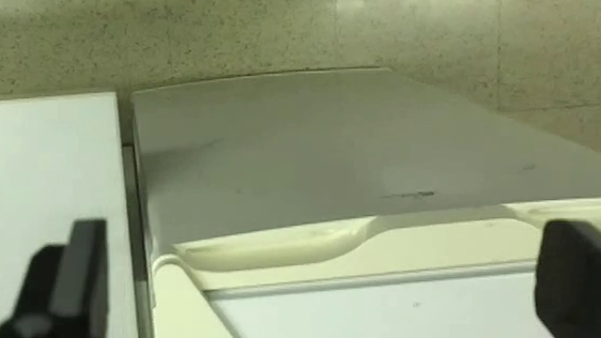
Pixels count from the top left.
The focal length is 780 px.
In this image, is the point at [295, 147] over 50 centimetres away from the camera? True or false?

true

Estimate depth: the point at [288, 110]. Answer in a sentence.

In this image, the depth of the point at [288, 110] is roughly 113.7 centimetres.

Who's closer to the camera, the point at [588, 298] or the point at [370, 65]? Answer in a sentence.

Between the point at [588, 298] and the point at [370, 65], the one closer to the camera is the point at [588, 298].

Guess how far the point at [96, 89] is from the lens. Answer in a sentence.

Looking through the camera, the point at [96, 89] is about 141.9 centimetres away.

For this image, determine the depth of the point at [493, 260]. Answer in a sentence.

From where the picture was taken, the point at [493, 260] is about 67.8 centimetres away.

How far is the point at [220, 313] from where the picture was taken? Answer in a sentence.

Looking through the camera, the point at [220, 313] is about 64.4 centimetres away.

